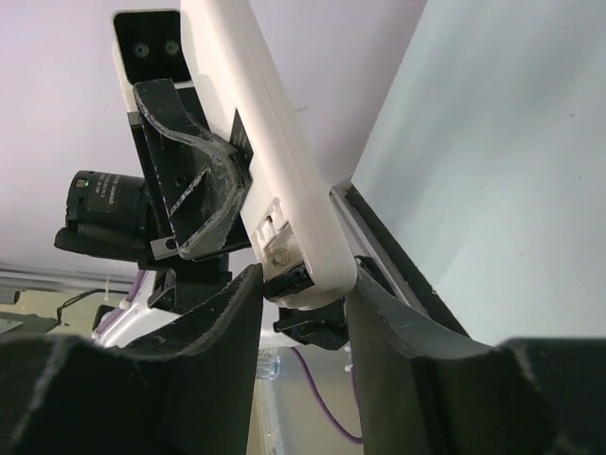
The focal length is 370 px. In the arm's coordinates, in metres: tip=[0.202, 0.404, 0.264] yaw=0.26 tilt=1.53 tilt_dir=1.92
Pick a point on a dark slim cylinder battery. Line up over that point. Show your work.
Dark slim cylinder battery: at (289, 281)
Going straight down, the gripper lands: right of the picture
Error right in the picture ≈ 0.013 m (as if seen from straight overhead; perspective puts the point's pixel left of the landing spot)
Error up in the picture ≈ -0.013 m
Picture right, in the arm's axes = (cos(yaw), sin(yaw)) = (cos(0.26), sin(0.26)) = (0.966, 0.257)
Picture up, in the arm's axes = (-sin(yaw), cos(yaw)) = (-0.257, 0.966)
Move = error right × picture right + error up × picture up = 0.013 × (0.966, 0.257) + (-0.013) × (-0.257, 0.966) = (0.016, -0.009) m
Goal = tip + move = (0.202, 0.404) + (0.016, -0.009) = (0.218, 0.395) m
Distance to move = √(0.016² + (-0.009)²) = 0.018 m
Lined up before moving (within 0.02 m)? 0.018 < 0.02, so yes
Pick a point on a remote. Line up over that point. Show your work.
Remote: at (275, 142)
Going straight down, the gripper lands: right of the picture
Error right in the picture ≈ 0.044 m (as if seen from straight overhead; perspective puts the point's pixel left of the landing spot)
Error up in the picture ≈ 0.018 m
Picture right, in the arm's axes = (cos(yaw), sin(yaw)) = (cos(0.26), sin(0.26)) = (0.966, 0.257)
Picture up, in the arm's axes = (-sin(yaw), cos(yaw)) = (-0.257, 0.966)
Move = error right × picture right + error up × picture up = 0.044 × (0.966, 0.257) + 0.018 × (-0.257, 0.966) = (0.038, 0.029) m
Goal = tip + move = (0.202, 0.404) + (0.038, 0.029) = (0.240, 0.433) m
Distance to move = √(0.038² + 0.029²) = 0.048 m
Lined up before moving (within 0.02 m)? 0.048 ≥ 0.02, so no
